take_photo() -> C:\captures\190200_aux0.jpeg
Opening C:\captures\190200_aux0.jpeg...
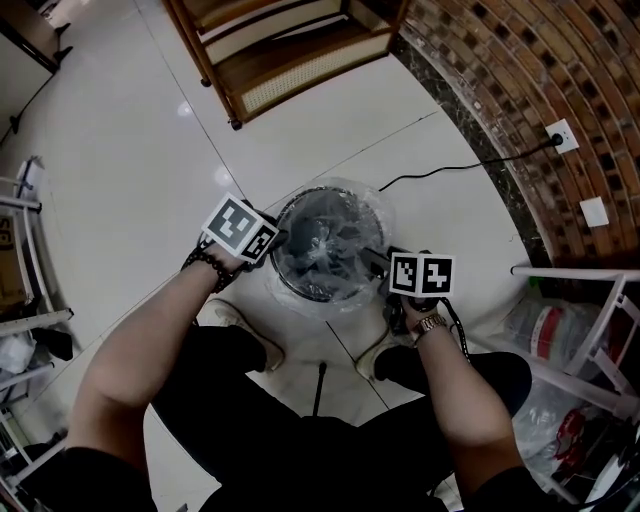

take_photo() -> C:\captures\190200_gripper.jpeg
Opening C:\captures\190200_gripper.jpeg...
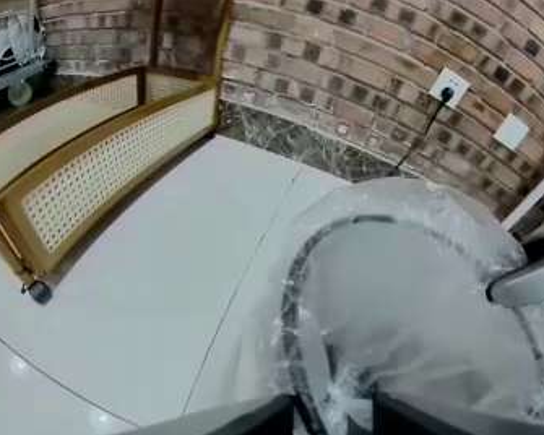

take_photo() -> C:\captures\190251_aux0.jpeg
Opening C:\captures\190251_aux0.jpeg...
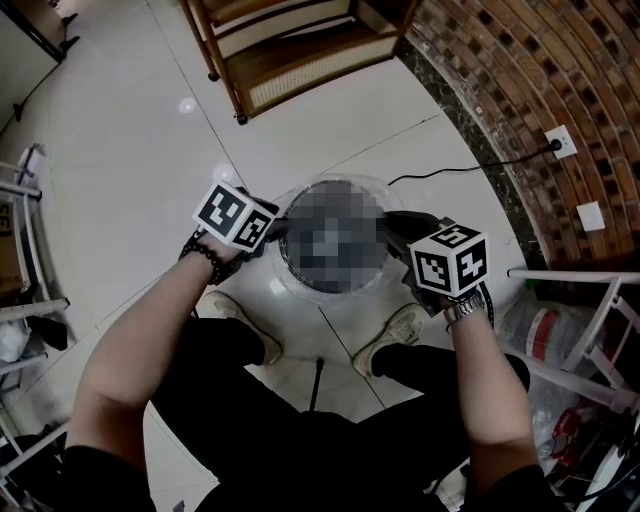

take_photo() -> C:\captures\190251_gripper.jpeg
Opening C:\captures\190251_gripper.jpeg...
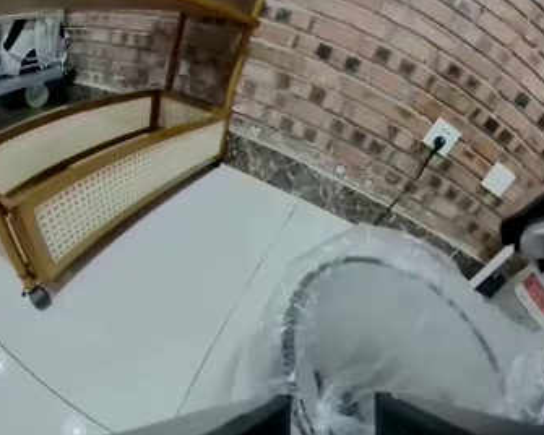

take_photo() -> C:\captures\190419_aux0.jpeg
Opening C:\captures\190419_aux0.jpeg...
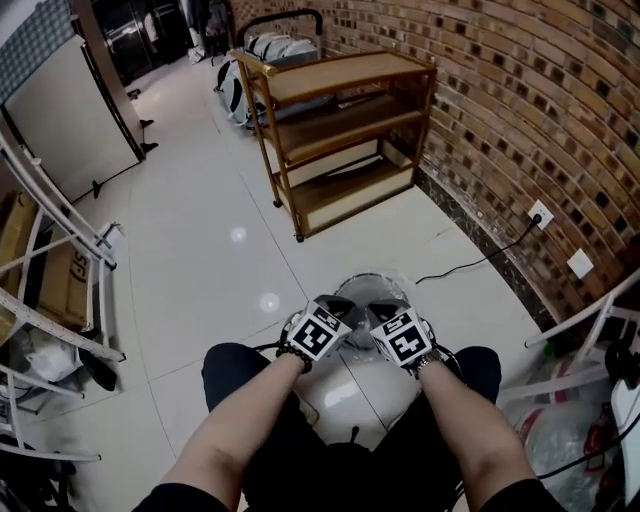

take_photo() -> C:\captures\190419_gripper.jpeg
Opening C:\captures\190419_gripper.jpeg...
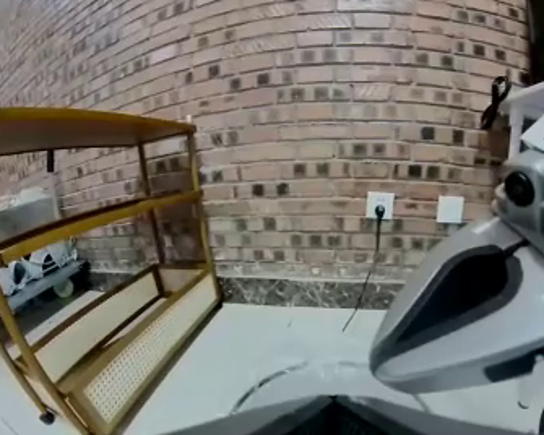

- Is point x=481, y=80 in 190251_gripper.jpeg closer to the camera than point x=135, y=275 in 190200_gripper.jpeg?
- No.
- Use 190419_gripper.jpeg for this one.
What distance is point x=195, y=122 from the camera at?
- 0.904 m.
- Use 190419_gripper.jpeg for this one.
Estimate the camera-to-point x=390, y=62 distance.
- 0.681 m.
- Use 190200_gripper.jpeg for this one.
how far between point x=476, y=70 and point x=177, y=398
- 0.968 m.
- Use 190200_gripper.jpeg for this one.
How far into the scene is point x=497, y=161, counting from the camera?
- 0.597 m.
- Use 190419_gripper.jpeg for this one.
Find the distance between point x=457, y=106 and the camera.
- 0.637 m.
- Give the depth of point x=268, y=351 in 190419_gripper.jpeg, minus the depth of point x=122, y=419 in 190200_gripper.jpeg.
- 0.431 m.
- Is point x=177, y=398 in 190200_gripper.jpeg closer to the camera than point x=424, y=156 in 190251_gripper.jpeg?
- Yes.
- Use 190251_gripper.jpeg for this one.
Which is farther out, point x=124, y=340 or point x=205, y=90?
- Point x=205, y=90.
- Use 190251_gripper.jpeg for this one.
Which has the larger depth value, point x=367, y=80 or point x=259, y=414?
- Point x=367, y=80.
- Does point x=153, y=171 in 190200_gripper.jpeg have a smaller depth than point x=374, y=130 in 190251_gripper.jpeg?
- Yes.
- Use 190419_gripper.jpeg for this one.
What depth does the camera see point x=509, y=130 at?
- 0.587 m.
